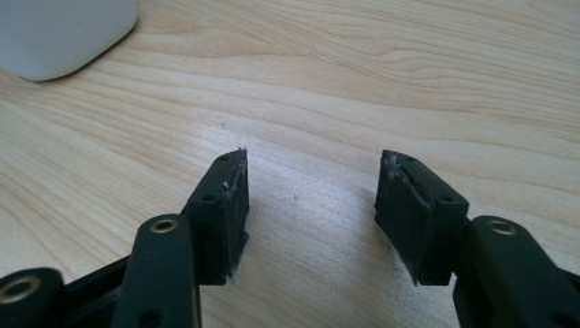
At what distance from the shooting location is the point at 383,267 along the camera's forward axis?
0.10 meters

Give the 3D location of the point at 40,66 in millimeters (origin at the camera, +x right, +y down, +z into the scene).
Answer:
(-113, -44, 134)

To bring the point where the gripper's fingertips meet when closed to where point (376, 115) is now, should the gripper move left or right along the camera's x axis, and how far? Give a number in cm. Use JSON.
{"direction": "right", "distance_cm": 2.9}

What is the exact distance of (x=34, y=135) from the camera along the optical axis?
0.416 feet

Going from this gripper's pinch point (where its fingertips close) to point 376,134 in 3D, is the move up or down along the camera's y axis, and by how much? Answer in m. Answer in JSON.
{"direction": "up", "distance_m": 0.019}

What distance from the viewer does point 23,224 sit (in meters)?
0.11

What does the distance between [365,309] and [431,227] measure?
4.1 centimetres

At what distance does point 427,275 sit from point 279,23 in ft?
0.47

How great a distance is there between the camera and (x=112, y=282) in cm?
6.2

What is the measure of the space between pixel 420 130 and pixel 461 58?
5.4cm

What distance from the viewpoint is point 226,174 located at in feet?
0.26

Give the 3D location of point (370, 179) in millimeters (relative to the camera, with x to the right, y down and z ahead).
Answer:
(31, 6, 114)

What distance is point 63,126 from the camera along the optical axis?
129 mm

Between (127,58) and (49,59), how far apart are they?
0.104 ft

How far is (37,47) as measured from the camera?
12.7 cm

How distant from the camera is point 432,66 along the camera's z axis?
14.5 centimetres

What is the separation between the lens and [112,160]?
0.395 feet

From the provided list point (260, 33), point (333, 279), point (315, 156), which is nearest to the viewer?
point (333, 279)

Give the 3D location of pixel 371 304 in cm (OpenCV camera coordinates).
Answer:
(2.6, 4.4, 9.3)

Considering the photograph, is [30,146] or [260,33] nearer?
[30,146]

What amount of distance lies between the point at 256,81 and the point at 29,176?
0.10 meters

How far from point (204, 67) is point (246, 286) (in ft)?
0.34

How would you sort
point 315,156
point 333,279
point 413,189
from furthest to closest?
point 315,156
point 333,279
point 413,189

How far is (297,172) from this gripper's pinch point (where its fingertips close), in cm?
0.8

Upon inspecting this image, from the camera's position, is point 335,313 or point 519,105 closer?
point 335,313

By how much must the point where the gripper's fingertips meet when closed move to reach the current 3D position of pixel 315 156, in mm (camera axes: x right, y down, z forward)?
(2, -9, 7)

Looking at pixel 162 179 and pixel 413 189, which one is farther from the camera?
pixel 162 179
